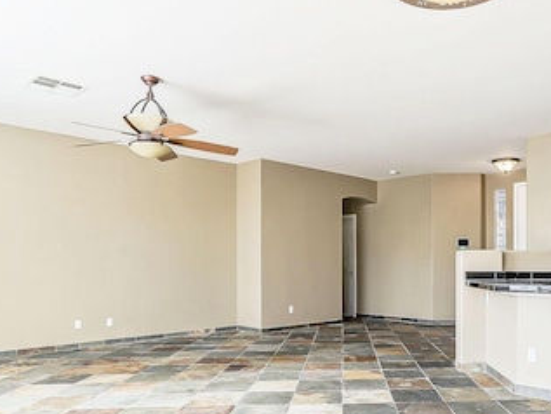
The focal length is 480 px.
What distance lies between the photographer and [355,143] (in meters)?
7.25

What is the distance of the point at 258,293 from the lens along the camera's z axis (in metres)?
8.42

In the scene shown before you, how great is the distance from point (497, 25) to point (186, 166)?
595 centimetres

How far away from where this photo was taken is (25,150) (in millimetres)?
7282

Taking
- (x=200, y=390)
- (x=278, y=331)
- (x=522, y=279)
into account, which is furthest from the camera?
(x=278, y=331)

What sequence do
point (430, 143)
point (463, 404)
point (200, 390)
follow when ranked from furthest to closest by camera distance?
point (430, 143) → point (200, 390) → point (463, 404)

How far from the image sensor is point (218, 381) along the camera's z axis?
4.95 metres

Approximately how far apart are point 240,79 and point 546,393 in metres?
4.07

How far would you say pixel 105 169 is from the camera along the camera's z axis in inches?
308

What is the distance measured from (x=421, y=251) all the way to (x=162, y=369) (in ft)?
17.8

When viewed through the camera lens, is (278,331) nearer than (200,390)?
No

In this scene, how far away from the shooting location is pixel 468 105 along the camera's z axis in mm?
5253

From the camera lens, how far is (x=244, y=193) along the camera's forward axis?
891 cm

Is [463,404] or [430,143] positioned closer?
[463,404]

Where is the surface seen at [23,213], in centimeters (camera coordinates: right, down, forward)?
(-317, 15, 716)

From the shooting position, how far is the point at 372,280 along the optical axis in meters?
9.96

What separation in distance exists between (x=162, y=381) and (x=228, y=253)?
154 inches

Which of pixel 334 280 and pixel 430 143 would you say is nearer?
pixel 430 143

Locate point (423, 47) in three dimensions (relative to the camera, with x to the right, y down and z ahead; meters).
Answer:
(1.23, -1.30, 3.98)

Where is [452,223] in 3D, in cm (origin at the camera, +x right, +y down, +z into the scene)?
(344, 31, 888)

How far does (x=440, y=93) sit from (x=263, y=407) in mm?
3542

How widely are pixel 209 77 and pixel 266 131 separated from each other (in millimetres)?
1925

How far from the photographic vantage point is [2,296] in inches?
271
